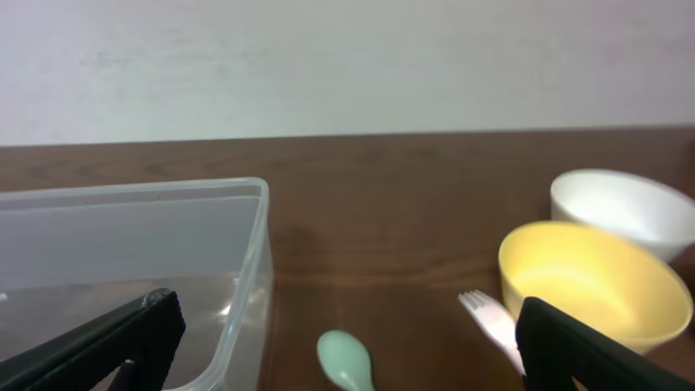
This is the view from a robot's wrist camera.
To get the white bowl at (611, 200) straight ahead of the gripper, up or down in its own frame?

The gripper should go down.

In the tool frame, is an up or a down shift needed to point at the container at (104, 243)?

Shift down.

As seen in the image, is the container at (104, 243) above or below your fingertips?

In the image, the container at (104, 243) is above the fingertips.

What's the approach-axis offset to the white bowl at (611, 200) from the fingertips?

I'd say 27 centimetres.

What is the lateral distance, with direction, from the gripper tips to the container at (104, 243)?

Something like 22 centimetres left.

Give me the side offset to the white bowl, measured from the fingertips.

29 centimetres right, roughly.

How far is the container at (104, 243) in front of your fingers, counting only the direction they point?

About 20 centimetres along the axis.

